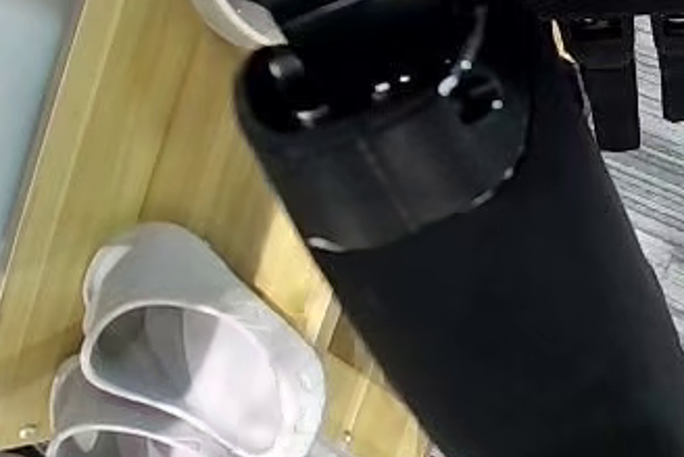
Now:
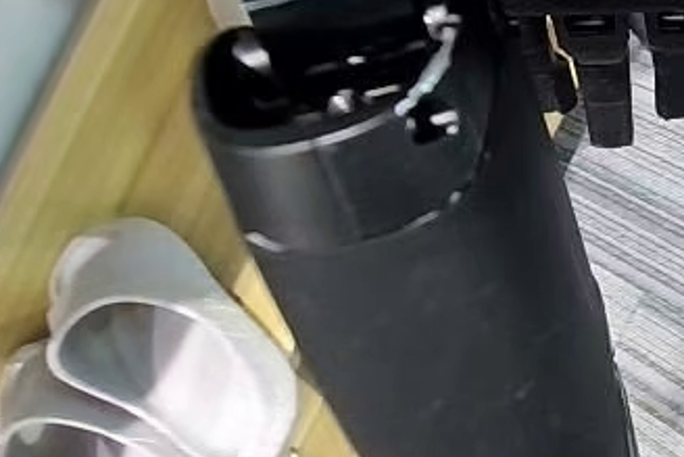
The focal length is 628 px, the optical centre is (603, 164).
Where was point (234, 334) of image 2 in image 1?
[258, 328]
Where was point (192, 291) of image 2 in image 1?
[215, 289]
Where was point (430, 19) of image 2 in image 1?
moved
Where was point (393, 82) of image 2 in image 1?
on the gripper
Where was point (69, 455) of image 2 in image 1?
out of view
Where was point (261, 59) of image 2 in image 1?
on the gripper
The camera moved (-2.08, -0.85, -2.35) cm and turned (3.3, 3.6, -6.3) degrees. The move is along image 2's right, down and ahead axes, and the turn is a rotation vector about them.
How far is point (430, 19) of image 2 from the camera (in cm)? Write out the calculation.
Same point in image 1: it moved, so can't triangulate
Estimated depth ≈ 5.8 cm
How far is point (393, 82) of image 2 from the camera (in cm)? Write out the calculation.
Same point in image 1: it moves with the camera, so can't triangulate
Estimated depth ≈ 5.8 cm
